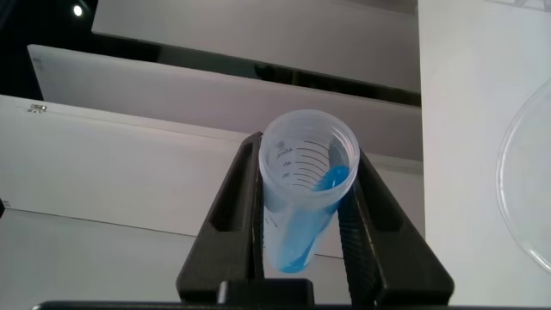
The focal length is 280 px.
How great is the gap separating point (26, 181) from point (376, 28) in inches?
66.90

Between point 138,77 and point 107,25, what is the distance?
590 mm

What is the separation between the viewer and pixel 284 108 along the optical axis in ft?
3.368

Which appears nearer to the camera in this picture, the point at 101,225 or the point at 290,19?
the point at 101,225

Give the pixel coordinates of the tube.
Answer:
[303, 194]

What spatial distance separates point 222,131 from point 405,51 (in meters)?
1.175

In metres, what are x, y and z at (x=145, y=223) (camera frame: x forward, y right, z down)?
(1.042, -0.470, 0.261)

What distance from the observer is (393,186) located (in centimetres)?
83.5

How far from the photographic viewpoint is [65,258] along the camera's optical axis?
1.002m

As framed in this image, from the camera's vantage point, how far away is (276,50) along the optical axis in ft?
4.616

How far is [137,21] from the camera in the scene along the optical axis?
1364 mm

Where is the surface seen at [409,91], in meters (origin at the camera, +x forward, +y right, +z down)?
(1.465, 0.737, -0.330)

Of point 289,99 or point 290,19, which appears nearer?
point 289,99

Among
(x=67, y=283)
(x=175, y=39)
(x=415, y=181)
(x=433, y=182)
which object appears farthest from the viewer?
(x=175, y=39)

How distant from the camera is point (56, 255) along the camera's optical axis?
100.4 centimetres

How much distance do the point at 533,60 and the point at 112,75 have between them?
1133mm

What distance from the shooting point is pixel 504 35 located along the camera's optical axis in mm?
250

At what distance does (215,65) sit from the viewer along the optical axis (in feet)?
4.700
